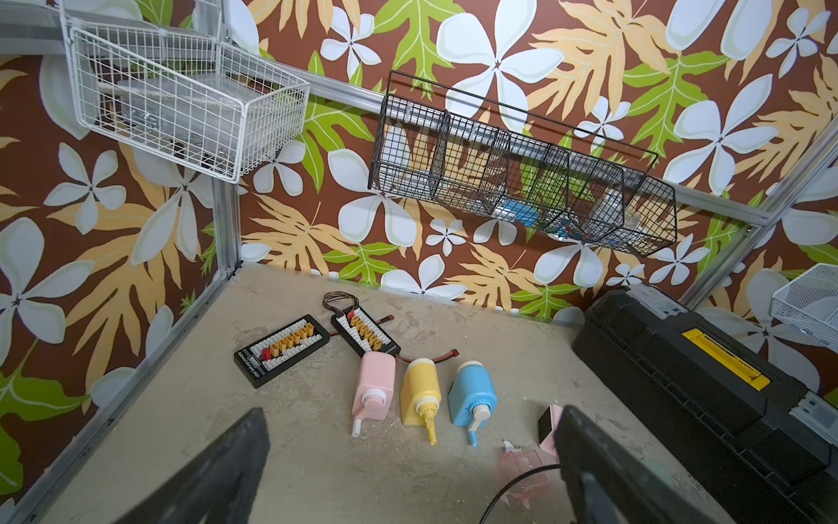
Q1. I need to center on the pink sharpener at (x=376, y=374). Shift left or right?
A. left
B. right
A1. A

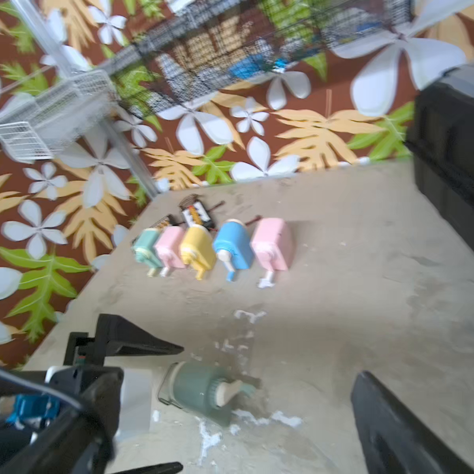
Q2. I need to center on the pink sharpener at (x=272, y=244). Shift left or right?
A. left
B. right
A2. B

